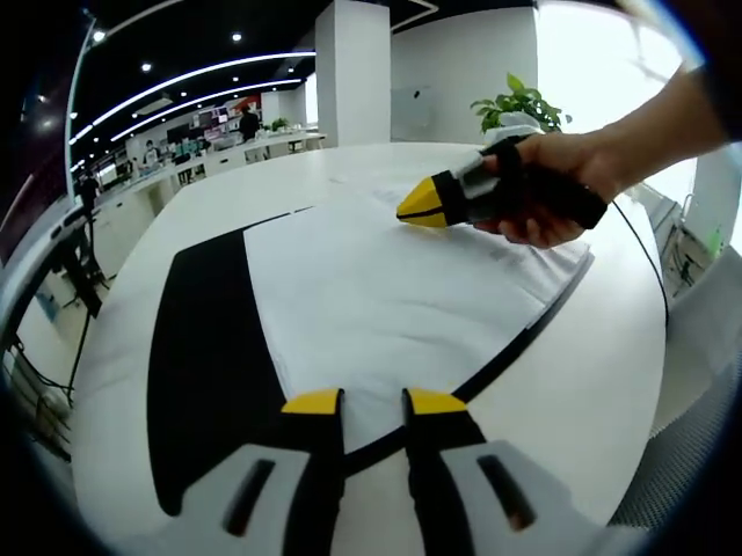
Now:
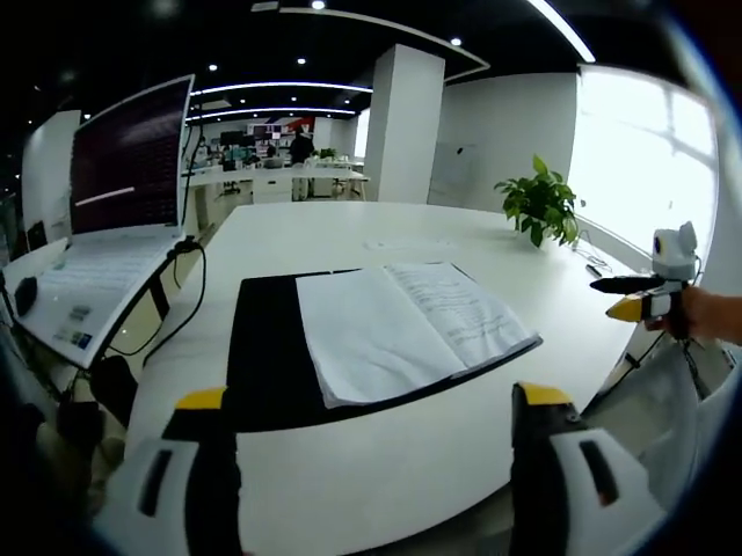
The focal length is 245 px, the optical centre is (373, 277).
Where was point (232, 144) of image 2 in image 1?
[180, 139]
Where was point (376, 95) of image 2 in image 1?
[320, 56]
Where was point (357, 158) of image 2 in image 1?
[310, 123]
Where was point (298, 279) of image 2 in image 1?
[247, 231]
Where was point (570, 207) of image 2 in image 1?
[556, 124]
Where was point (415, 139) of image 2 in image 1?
[368, 89]
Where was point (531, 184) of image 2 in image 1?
[509, 102]
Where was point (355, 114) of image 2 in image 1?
[301, 81]
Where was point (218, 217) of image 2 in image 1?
hidden
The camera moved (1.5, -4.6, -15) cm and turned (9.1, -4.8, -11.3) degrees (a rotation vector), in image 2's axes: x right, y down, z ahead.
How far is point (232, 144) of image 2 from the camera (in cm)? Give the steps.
In image 1: (180, 139)
Lens distortion: too large to triangulate
Depth ≈ 421.4 cm
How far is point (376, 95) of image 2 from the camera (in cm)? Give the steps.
In image 1: (320, 56)
Lens distortion: too large to triangulate
Depth ≈ 263.3 cm
